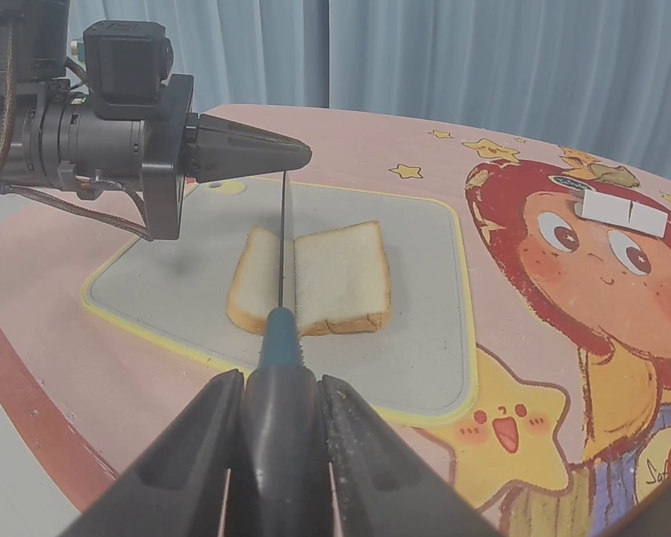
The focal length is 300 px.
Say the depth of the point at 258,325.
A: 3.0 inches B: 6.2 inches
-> B: 6.2 inches
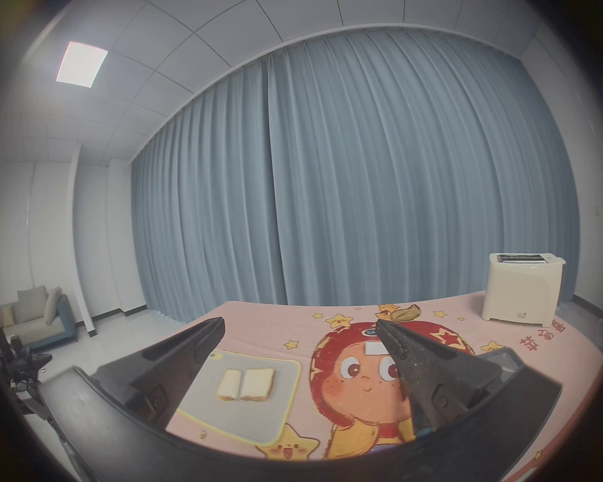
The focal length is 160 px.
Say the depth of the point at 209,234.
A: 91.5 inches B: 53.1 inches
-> B: 53.1 inches
